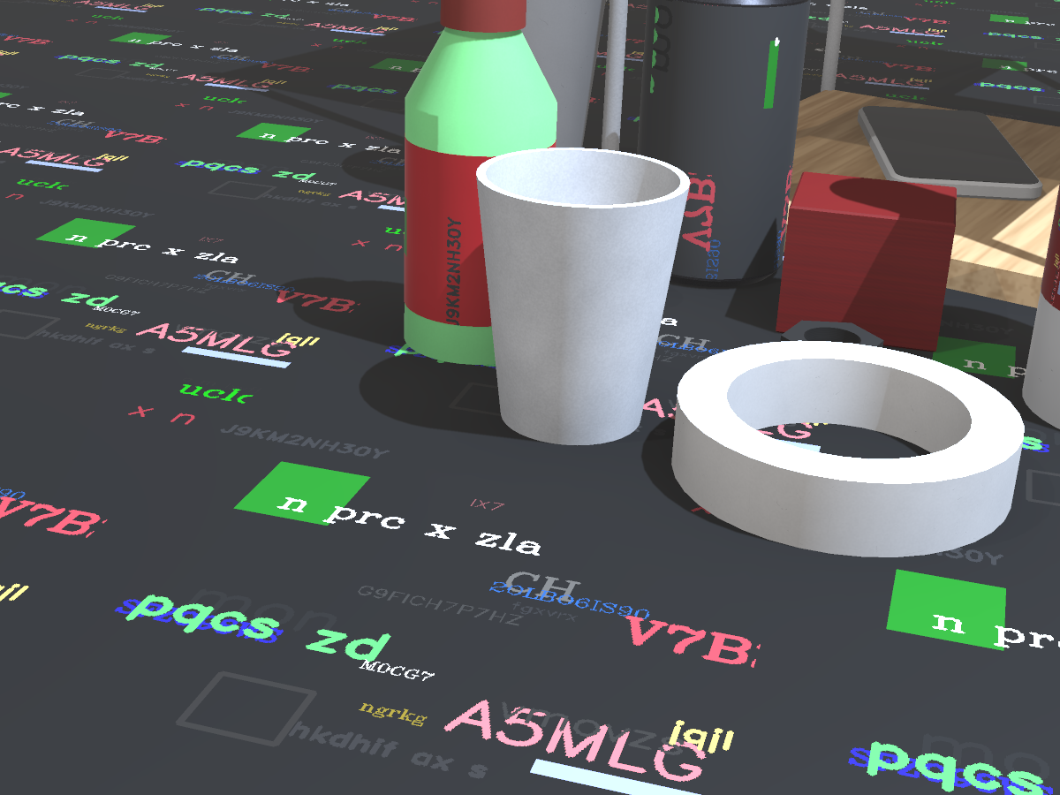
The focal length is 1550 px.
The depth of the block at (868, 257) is 23 in.
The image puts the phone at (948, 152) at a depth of 31 in.
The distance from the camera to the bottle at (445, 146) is 21 in.
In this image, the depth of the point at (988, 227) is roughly 28 in.
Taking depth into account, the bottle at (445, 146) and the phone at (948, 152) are 14 in apart.
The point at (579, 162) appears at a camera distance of 21 in.
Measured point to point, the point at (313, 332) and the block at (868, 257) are 8 in apart.
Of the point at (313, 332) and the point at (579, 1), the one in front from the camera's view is the point at (313, 332).
